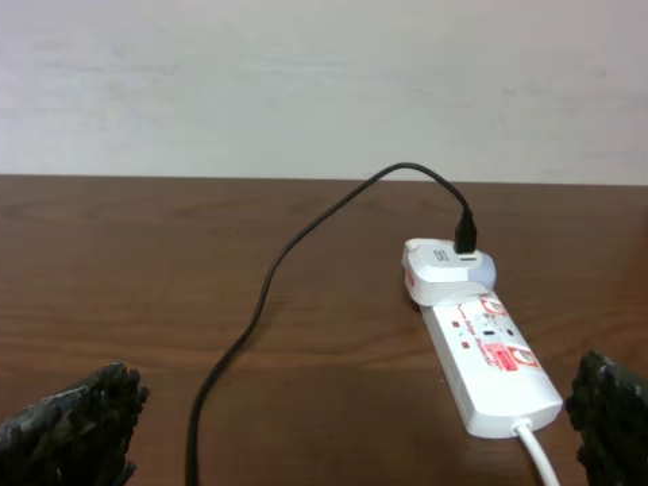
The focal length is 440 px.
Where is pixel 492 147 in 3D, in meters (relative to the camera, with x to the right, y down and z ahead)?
(0.239, -0.135, 0.610)

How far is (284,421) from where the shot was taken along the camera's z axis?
0.28m

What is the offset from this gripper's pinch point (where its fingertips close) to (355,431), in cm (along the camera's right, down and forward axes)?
(1.6, 8.5, 18.1)

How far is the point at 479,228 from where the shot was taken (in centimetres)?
51.1

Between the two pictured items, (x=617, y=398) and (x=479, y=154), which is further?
(x=479, y=154)

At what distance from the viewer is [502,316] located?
0.34m

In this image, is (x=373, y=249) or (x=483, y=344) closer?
(x=483, y=344)

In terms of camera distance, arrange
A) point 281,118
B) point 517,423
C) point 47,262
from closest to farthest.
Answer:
point 517,423
point 47,262
point 281,118

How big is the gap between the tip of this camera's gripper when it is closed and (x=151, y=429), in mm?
226

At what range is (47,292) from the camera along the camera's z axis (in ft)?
1.27

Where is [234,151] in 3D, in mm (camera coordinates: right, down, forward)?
(-120, -122, 593)

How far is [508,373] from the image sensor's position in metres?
0.28

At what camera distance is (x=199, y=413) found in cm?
28.5

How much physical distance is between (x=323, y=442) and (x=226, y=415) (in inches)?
2.58

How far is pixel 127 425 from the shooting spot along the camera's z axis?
93mm

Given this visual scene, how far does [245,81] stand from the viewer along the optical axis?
54.9cm

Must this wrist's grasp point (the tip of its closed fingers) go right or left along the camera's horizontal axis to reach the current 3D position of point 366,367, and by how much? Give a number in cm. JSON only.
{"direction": "right", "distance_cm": 2.8}

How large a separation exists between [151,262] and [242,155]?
221 mm

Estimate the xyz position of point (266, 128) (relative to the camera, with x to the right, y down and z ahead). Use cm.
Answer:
(-7.5, -15.0, 58.0)

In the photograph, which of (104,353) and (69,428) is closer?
(69,428)

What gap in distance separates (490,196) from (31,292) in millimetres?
536

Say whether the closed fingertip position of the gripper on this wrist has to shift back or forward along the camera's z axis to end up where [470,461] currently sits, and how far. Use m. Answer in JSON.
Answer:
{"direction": "forward", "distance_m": 0.164}

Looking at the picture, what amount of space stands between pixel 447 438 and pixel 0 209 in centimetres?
53.1

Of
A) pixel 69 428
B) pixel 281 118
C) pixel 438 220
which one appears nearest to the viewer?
pixel 69 428

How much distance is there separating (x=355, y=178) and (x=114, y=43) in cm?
34.0

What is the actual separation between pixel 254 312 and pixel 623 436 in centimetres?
31.7

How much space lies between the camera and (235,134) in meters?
0.58
